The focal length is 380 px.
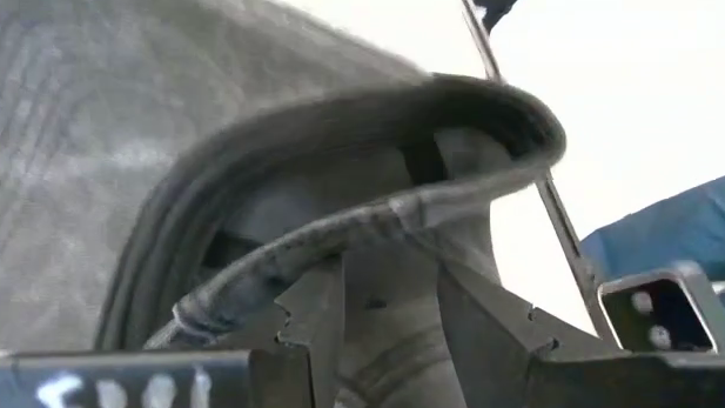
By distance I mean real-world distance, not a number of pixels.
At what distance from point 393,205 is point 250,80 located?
131 mm

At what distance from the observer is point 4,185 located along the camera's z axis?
0.456ft

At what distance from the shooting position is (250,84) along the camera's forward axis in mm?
197

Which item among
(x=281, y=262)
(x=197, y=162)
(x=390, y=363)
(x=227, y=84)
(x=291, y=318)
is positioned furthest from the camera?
(x=227, y=84)

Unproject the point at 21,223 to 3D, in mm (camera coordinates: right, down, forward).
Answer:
(-123, 7, 136)

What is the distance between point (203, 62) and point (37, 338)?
13.6cm

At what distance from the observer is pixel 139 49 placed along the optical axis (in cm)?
18.1

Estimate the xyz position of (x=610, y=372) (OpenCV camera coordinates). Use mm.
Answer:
(29, 20, 44)

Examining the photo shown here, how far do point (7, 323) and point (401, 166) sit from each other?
0.495 feet

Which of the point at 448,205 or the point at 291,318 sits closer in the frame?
the point at 291,318

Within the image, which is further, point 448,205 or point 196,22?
point 196,22

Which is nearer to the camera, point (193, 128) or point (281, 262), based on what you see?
point (281, 262)

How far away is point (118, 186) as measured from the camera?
15.2cm

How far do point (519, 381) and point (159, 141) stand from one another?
16.5 centimetres

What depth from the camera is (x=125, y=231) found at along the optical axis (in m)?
0.144

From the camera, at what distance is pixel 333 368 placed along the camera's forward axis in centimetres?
8.2

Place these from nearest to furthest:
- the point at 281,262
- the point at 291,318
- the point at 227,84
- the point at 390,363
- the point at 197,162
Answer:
the point at 291,318
the point at 281,262
the point at 390,363
the point at 197,162
the point at 227,84

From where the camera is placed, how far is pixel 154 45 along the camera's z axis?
184 millimetres

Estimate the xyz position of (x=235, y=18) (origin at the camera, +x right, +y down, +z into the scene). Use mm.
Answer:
(-69, -101, 207)

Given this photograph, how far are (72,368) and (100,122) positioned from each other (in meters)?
0.161

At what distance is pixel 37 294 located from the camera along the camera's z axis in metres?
0.128

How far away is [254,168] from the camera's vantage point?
0.528 feet

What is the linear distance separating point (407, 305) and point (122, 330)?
10.0 cm
